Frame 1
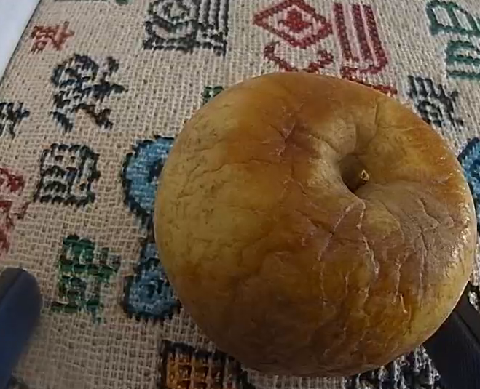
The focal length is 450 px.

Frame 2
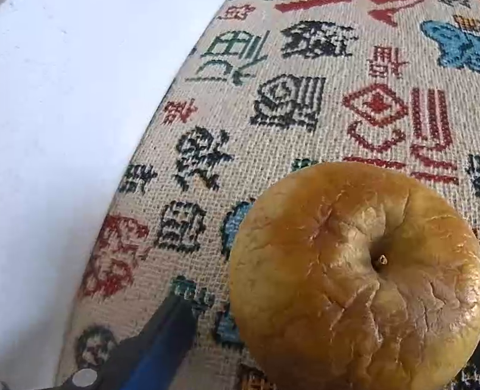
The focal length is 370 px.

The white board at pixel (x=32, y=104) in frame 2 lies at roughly 4.3 in from the camera.
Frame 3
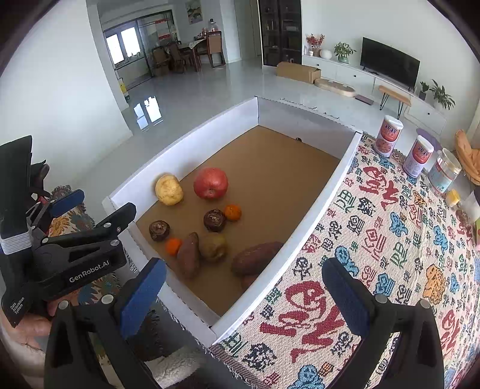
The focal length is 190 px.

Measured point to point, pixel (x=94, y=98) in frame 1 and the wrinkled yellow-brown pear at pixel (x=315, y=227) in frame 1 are 4.2 in apart.
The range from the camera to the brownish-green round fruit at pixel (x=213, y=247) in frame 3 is 11.1 in.
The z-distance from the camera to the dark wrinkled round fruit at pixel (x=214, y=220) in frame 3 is 12.6 in.
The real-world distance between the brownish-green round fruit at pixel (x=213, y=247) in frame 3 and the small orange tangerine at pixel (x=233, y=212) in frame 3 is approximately 3.0 in.
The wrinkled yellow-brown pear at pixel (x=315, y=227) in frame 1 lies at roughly 2.7 in from the camera.
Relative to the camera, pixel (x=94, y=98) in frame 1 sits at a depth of 5.8 in.
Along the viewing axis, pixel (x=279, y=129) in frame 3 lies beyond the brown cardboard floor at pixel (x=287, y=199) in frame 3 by 5.0 in.
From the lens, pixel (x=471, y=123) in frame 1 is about 5.7 in away.
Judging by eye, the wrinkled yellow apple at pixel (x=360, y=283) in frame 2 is 2.6 in from the camera.
